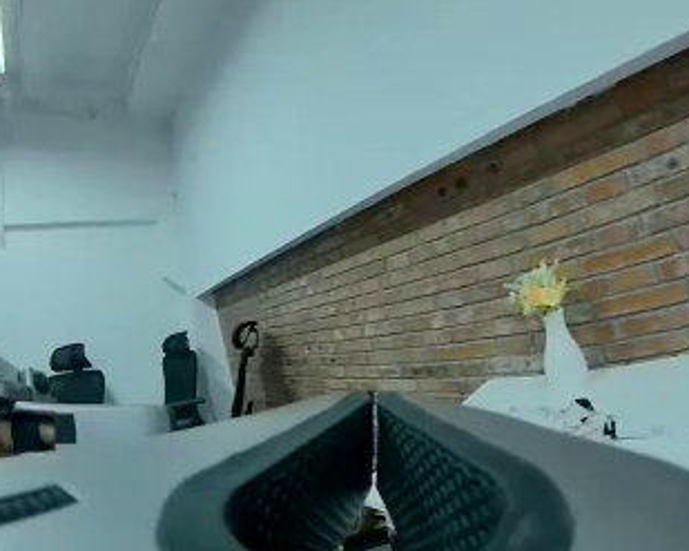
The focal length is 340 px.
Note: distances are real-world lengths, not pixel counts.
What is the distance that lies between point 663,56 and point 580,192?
385 mm

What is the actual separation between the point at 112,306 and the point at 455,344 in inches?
94.92

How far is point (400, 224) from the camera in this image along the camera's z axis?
3.874 feet

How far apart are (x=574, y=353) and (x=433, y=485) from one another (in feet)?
2.690

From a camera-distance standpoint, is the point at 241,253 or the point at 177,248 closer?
the point at 241,253

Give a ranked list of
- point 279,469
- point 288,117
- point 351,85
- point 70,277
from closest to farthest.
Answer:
point 279,469 → point 351,85 → point 288,117 → point 70,277

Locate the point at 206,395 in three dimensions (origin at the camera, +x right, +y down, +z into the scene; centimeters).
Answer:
(-107.3, 94.7, 255.1)

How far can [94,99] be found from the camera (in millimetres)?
2241

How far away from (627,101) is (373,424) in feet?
3.050

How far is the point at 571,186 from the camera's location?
0.727 metres

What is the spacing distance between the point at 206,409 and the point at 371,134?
2.416m

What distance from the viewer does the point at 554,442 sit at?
3.01 inches

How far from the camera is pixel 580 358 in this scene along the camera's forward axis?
0.701 meters

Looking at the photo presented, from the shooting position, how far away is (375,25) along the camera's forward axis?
93.5 centimetres

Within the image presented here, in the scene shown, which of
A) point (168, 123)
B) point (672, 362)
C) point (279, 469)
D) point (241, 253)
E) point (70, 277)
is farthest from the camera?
point (168, 123)

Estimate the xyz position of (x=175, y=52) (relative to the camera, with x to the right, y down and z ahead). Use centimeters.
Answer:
(-125.7, -153.1, 197.4)

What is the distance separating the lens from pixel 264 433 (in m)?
0.093

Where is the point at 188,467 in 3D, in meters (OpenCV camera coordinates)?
(-0.036, 0.044, 0.072)

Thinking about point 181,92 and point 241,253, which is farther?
point 181,92

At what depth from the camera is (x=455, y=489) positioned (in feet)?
0.251

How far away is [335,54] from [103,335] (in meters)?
2.420

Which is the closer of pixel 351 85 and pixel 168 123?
pixel 351 85

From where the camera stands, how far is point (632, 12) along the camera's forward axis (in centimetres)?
42.1
